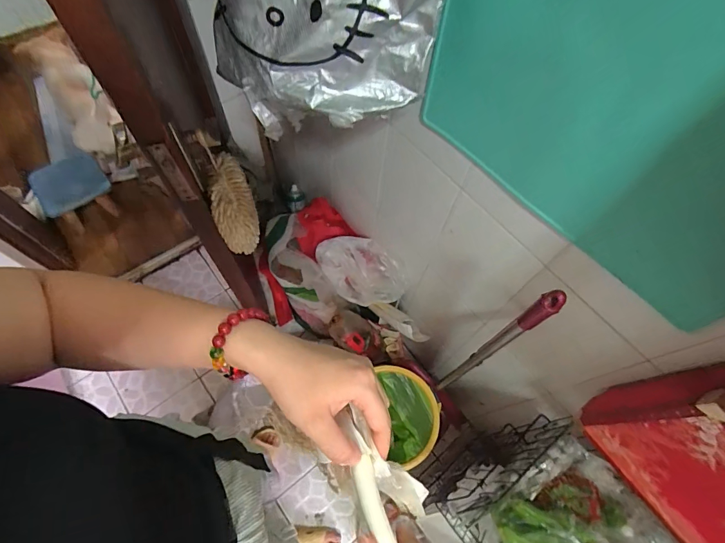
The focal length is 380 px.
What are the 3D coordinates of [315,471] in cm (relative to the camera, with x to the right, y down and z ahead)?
(-15.1, 64.6, 123.4)

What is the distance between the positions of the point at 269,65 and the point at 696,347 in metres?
0.681

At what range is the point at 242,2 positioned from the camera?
513mm

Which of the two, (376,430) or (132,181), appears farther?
(132,181)

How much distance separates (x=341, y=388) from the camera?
0.279m

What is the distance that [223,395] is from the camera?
1258 millimetres

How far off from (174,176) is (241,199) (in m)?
0.127

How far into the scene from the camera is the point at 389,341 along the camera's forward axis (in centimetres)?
128.2

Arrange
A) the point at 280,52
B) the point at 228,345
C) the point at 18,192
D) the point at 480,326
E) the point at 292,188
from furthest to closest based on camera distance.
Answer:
the point at 18,192 → the point at 292,188 → the point at 480,326 → the point at 280,52 → the point at 228,345

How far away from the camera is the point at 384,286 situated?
112.5 cm

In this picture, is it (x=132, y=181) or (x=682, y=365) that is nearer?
(x=682, y=365)

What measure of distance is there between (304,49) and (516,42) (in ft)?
0.910

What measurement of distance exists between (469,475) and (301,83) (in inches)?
34.66

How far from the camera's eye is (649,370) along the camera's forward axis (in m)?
0.584

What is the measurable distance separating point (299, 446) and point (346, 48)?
1.194 metres

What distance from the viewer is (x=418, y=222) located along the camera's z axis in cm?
90.3

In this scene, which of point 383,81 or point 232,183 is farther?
point 232,183

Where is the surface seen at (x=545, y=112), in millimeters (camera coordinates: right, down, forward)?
(261, -227, 544)

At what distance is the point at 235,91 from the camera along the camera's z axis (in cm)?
117.7

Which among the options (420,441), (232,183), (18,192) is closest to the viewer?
(232,183)

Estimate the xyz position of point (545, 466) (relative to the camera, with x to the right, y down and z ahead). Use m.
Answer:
(0.314, 0.335, 0.657)

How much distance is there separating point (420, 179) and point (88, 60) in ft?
1.901

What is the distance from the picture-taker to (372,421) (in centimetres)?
29.2
